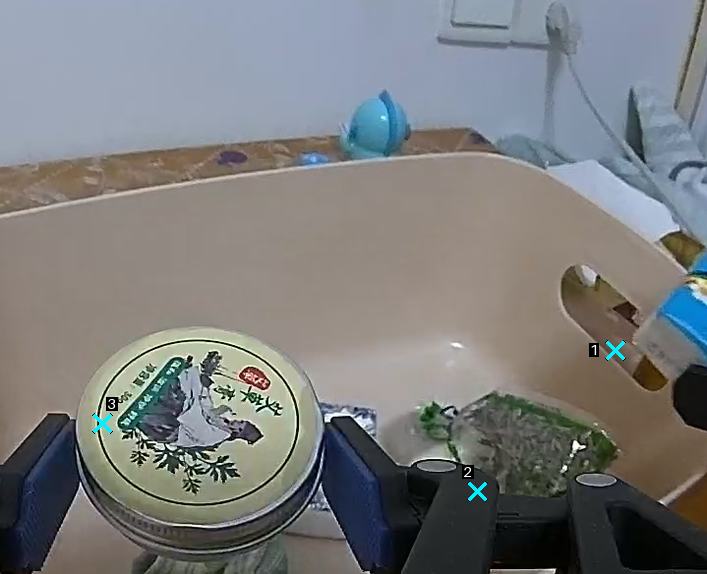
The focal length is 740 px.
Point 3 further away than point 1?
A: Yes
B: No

B: No

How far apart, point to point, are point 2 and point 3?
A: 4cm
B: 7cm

B: 7cm

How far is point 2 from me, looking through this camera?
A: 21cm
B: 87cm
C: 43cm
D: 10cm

D: 10cm

